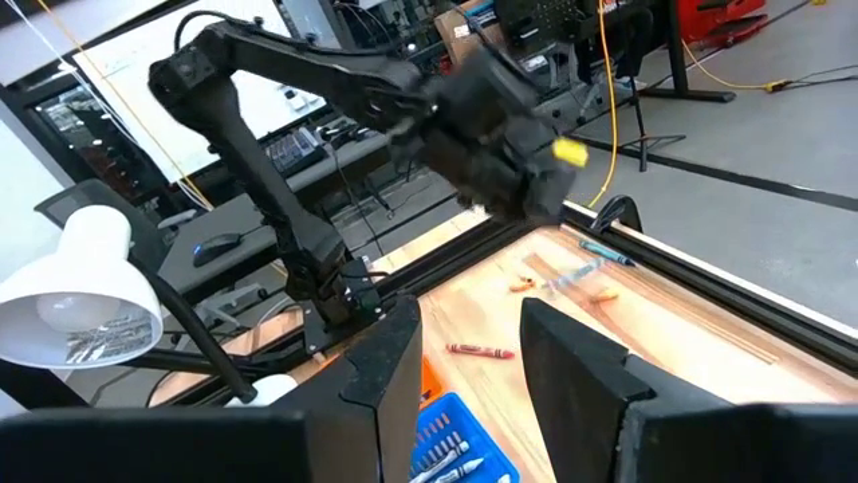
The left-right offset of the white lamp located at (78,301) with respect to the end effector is 33.5 centimetres left.
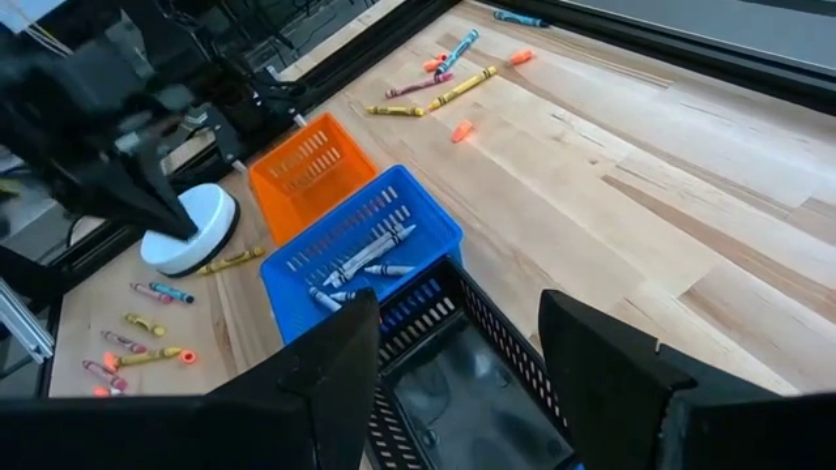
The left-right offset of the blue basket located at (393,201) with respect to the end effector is 4.1 centimetres left.
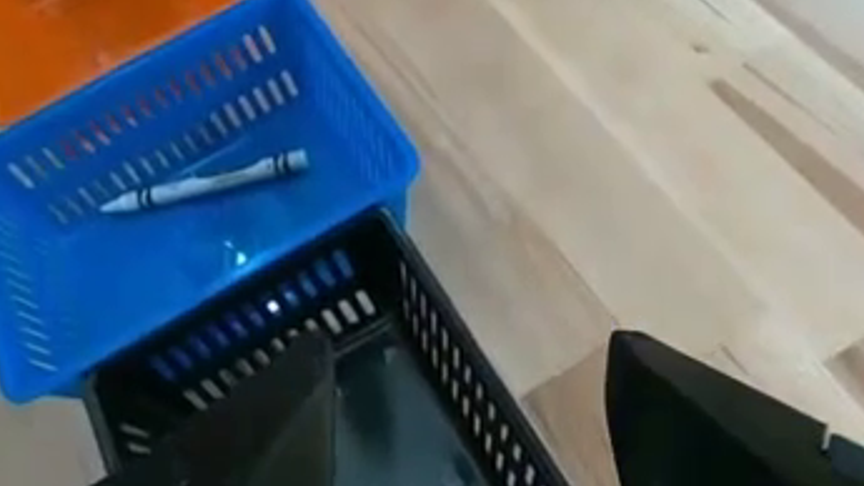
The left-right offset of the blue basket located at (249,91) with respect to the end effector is 7.8 centimetres left.
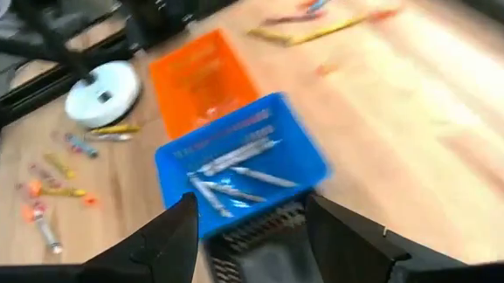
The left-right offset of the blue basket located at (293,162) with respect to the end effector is 6.0 centimetres right.
